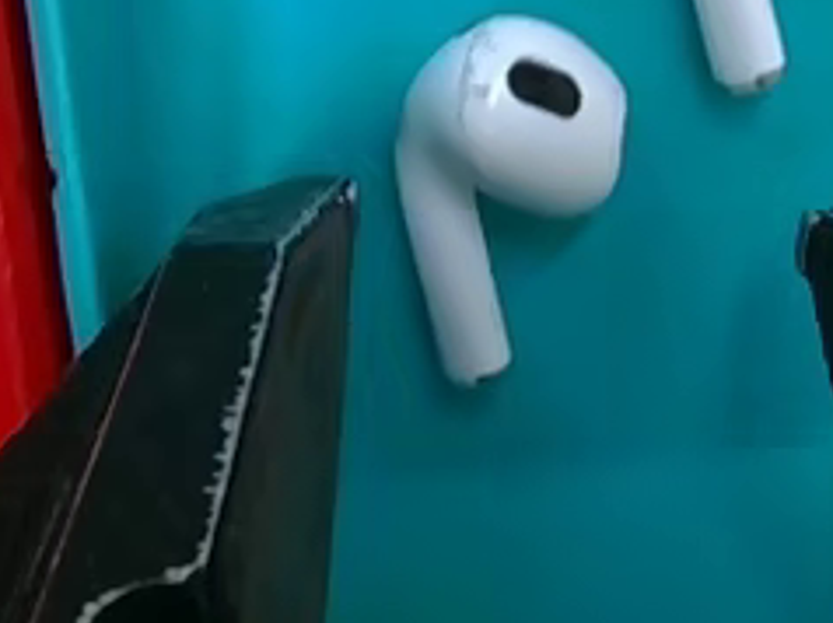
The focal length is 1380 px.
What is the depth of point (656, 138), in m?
0.114
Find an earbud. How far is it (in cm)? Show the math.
Position in the image: (512, 117)
Endpoints: (423, 286), (571, 36)
Size in pixels = √((571 - 423)² + (286 - 36)²) = 291 px
Real size ≈ 2.3 cm
Distance from the camera = focal length · real size / size in pixels = 1380 · 2.3 / 291 = 10.9 cm
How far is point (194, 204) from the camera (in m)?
0.108
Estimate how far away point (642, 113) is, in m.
0.113
